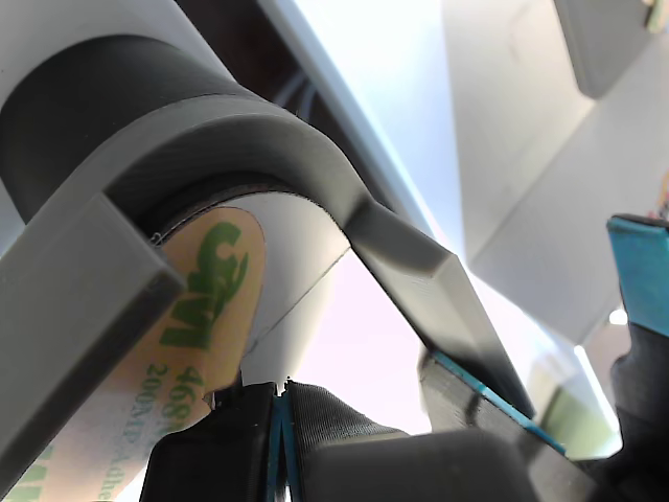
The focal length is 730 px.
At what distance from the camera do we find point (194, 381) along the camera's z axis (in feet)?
0.389

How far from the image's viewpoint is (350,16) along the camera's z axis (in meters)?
0.228

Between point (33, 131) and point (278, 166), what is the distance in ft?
0.161

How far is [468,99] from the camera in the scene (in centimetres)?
28.3

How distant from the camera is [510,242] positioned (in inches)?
13.41

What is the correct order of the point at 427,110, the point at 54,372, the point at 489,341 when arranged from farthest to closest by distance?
1. the point at 427,110
2. the point at 489,341
3. the point at 54,372

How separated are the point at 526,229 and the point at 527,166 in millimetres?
30

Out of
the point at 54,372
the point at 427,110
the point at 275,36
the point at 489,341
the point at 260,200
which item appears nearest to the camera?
the point at 54,372

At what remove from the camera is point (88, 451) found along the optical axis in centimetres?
10.9

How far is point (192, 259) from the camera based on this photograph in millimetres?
105

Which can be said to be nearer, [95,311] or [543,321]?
[95,311]

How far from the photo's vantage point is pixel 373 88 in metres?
0.250

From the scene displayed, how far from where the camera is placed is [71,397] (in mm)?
83

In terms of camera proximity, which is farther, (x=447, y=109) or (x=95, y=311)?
(x=447, y=109)

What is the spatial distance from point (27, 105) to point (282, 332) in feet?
0.222

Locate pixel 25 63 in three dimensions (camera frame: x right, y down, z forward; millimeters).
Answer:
(-66, -42, 129)

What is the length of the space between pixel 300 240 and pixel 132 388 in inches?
1.45

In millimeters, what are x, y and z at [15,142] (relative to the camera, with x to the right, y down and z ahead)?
(-65, -25, 125)

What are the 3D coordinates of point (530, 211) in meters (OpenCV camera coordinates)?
(0.090, -0.027, 0.341)

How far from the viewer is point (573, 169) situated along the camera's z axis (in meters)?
0.338

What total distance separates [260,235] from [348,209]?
2.3 cm

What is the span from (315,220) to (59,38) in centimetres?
6.9

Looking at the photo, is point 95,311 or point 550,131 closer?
point 95,311
